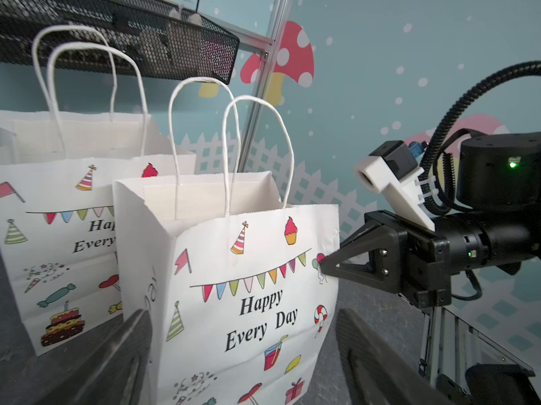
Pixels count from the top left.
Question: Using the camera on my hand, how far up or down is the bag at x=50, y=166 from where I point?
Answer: up by 1.6 cm

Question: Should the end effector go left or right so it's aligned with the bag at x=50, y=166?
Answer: left

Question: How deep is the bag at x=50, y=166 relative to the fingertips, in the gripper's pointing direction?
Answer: 13.8 cm

